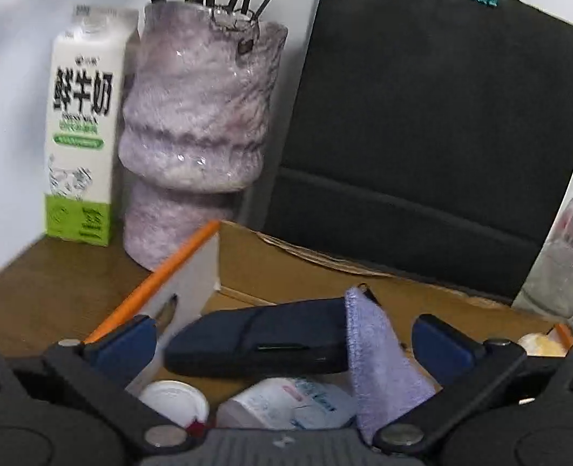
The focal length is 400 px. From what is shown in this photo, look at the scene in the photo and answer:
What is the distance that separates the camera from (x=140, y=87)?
0.298m

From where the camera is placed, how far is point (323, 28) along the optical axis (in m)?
0.282

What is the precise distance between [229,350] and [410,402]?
0.115m

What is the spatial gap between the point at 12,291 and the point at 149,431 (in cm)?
30.9

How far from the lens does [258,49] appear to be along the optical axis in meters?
0.291

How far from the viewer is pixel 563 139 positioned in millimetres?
280

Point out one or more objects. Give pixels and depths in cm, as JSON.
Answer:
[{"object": "dark blue case", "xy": [257, 344], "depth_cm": 22.3}, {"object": "white packet", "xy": [289, 403], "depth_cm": 21.2}, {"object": "milk carton", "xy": [81, 127], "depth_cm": 32.7}, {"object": "white lid", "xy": [176, 400], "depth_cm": 22.4}, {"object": "purple cloth pouch", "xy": [378, 376], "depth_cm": 18.5}]

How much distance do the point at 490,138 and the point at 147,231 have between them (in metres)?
0.312

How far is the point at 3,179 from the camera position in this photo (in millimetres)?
469

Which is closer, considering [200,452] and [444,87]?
[200,452]

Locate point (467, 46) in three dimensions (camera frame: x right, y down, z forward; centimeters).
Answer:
(14.8, -15.0, 27.9)

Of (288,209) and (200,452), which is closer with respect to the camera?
(200,452)

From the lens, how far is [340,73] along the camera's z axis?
0.966 ft

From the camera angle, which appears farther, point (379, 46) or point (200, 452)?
point (379, 46)

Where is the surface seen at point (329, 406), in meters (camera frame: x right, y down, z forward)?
(0.025, 0.099, 0.216)

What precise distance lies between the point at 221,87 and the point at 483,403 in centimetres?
27.6

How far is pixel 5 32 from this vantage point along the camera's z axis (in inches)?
15.16

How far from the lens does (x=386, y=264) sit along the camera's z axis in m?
0.349
